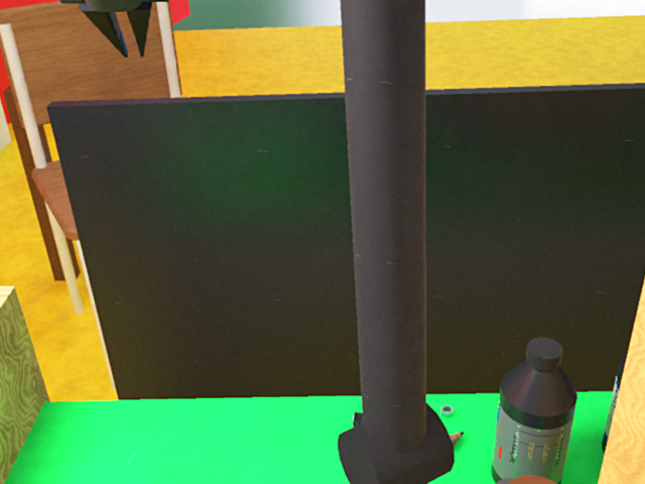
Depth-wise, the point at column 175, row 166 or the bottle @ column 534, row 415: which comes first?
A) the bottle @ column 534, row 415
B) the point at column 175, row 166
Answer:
A
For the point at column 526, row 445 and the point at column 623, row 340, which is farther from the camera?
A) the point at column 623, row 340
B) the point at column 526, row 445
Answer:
A
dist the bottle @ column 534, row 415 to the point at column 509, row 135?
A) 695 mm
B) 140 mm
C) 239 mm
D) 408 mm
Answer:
D
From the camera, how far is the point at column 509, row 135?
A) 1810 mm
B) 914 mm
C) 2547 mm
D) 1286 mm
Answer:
B
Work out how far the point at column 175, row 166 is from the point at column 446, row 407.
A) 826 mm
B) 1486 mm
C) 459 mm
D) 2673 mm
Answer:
C
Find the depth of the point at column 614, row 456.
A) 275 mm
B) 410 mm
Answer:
B
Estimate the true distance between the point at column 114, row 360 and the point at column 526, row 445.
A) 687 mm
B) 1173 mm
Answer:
A
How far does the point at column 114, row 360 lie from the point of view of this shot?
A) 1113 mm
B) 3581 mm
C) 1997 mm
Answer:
A
